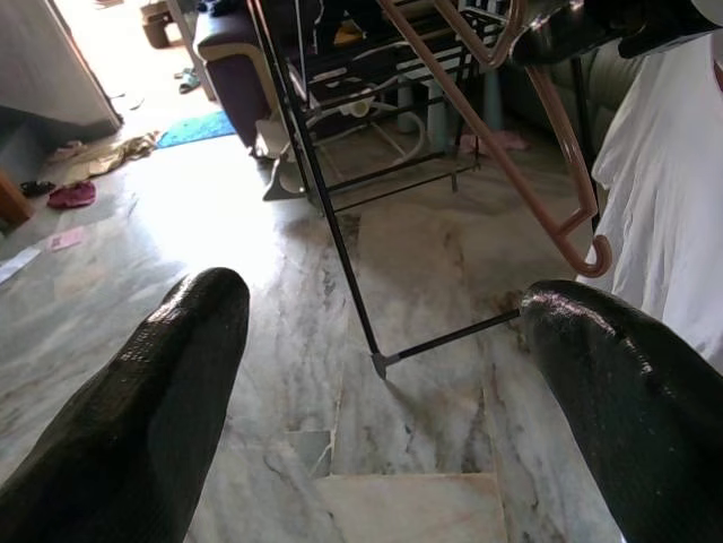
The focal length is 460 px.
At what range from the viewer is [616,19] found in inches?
9.30

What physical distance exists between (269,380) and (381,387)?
26.0 centimetres

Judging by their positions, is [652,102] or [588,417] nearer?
[588,417]

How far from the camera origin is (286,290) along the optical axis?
1261mm

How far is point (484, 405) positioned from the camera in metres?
0.908

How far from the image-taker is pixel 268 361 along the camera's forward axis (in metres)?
1.088

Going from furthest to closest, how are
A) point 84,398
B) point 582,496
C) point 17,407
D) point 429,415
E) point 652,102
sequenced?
point 17,407
point 429,415
point 582,496
point 652,102
point 84,398

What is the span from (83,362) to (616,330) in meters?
1.389

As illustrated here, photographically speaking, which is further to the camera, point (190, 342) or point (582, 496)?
point (582, 496)

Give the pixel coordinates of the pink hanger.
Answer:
(508, 169)

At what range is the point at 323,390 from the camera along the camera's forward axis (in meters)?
1.000

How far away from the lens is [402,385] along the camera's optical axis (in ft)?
3.197

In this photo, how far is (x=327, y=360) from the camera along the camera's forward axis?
1.059 meters

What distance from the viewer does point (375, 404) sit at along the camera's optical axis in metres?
0.951

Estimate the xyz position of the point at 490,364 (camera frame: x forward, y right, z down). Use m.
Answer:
(0.973, 0.264, 0.199)

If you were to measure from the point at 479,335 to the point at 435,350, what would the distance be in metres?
0.105

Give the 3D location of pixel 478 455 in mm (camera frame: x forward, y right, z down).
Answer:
(841, 205, 338)

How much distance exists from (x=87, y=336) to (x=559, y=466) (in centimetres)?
121.6
